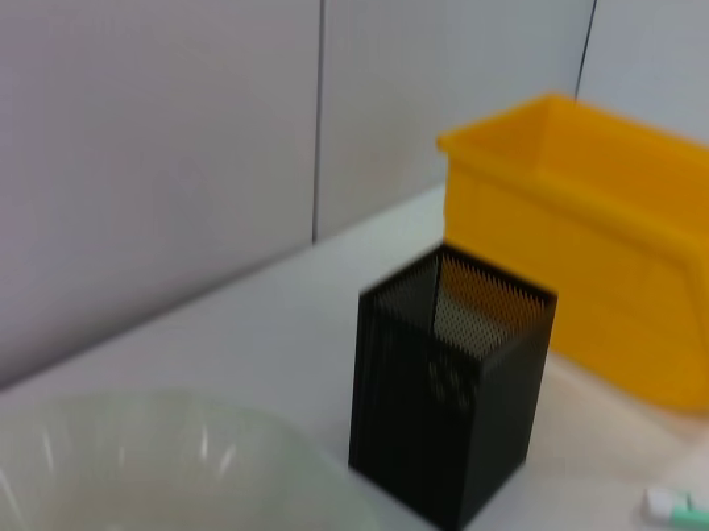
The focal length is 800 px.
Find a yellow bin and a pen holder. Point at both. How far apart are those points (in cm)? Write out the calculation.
Yellow bin: at (633, 254), depth ≈ 46.7 cm
Pen holder: at (448, 406), depth ≈ 37.3 cm
Gap across the image ≈ 12.9 cm
Depth gap = 46.7 − 37.3 = 9.4 cm
Straight-line distance = √(gap across the image² + depth gap²) = √(12.9² + 9.4²) = 16.0 cm
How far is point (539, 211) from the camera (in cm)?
49.9
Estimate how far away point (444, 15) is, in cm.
67.6
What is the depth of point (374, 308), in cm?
38.2
